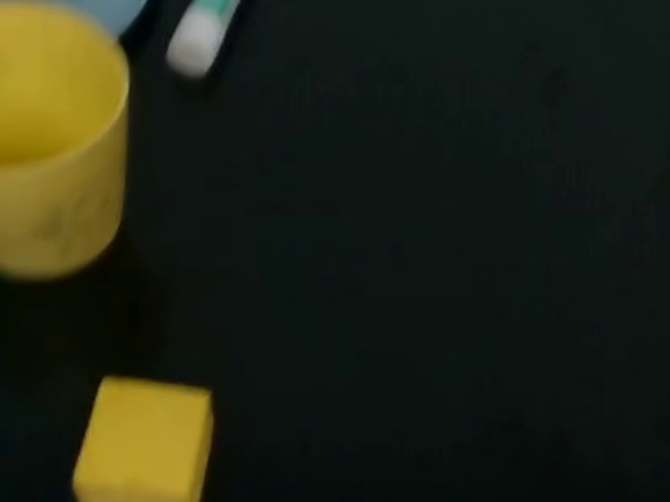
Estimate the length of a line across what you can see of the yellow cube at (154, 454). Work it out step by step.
Actual size ≈ 3.9 cm
Edge pixels: (84, 442), (207, 463)
Size in the image = √((207 - 84)² + (463 - 442)²) = 125 px
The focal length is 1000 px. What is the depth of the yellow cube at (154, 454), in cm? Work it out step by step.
Depth = focal length × actual size / size in the image = 1000 × 3.9 / 125 = 31.2 cm
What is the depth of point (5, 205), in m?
0.333
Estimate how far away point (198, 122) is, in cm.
44.7
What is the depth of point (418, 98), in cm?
47.2
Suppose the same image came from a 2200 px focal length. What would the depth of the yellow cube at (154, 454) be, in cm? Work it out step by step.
Depth = focal length × actual size / size in the image = 2200 × 3.9 / 125 = 68.6 cm
